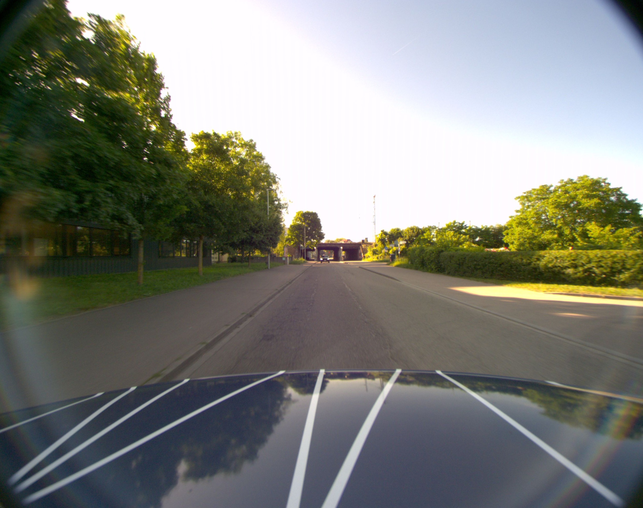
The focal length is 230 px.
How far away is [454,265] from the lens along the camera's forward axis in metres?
15.6

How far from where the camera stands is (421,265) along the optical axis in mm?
20093

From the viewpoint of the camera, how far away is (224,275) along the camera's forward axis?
579 inches

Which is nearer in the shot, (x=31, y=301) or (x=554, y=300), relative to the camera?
(x=31, y=301)

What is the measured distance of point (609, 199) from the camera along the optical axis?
32.1 metres

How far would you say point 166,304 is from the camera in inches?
288

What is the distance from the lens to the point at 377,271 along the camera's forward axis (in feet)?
72.3

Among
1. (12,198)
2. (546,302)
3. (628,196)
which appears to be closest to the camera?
(12,198)

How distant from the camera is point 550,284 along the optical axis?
11316 mm

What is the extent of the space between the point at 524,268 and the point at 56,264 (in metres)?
23.1

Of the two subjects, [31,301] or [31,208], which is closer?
[31,208]

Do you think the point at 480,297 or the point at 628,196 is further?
the point at 628,196

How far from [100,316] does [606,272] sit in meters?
18.4

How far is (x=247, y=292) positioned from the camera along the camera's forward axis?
978 cm

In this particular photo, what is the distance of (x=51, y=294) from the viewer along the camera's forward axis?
23.7 ft

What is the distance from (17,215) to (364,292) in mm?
9798

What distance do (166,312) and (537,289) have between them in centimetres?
1458

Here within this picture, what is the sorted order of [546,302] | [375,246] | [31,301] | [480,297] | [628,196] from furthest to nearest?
[375,246]
[628,196]
[480,297]
[546,302]
[31,301]

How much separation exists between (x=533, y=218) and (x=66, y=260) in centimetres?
5383

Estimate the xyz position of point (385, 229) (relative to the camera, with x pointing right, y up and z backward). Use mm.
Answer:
(18684, 8028, -67215)

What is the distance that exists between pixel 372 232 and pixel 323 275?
6025 cm

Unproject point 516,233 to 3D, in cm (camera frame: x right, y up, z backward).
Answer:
(3365, 409, -3926)

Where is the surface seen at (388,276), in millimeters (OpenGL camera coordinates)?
(5101, -1538, -17651)
